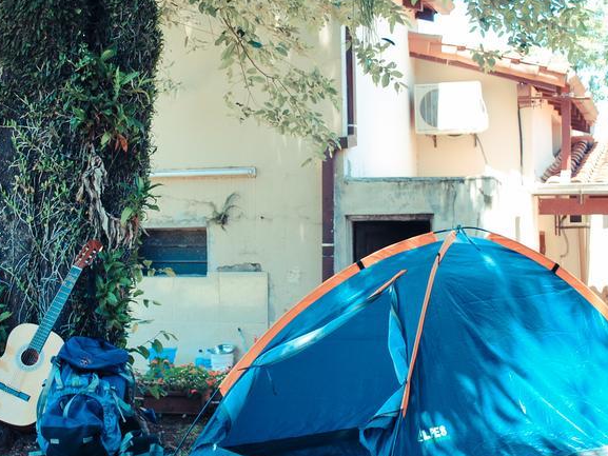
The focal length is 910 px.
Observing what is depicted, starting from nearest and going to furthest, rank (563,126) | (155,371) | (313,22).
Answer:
(155,371) < (313,22) < (563,126)

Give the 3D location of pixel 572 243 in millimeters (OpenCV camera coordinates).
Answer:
(4802, 281, 16640)

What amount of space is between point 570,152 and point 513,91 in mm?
1430

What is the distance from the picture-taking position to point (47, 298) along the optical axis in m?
6.89

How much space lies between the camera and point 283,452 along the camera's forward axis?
21.2 feet

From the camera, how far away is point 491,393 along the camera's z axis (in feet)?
18.2

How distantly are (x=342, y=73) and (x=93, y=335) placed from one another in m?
4.85

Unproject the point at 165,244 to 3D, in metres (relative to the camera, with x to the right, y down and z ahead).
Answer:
(-1.70, 0.21, 11.16)

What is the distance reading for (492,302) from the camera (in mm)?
5945

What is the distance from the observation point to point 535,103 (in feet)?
44.9

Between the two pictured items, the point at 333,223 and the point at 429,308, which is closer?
the point at 429,308

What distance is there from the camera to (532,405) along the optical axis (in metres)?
5.68

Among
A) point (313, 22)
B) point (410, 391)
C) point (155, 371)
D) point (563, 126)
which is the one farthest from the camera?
point (563, 126)

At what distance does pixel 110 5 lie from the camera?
275 inches

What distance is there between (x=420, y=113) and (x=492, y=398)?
308 inches

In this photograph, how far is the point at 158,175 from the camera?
10885 millimetres

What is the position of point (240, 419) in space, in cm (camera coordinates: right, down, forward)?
(-43, 131, 624)

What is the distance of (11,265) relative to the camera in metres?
6.97

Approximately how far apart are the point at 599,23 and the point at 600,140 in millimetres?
14993

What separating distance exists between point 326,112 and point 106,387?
502cm

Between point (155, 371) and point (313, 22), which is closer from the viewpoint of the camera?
point (155, 371)

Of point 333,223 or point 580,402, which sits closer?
point 580,402

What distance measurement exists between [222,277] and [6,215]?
4038 millimetres
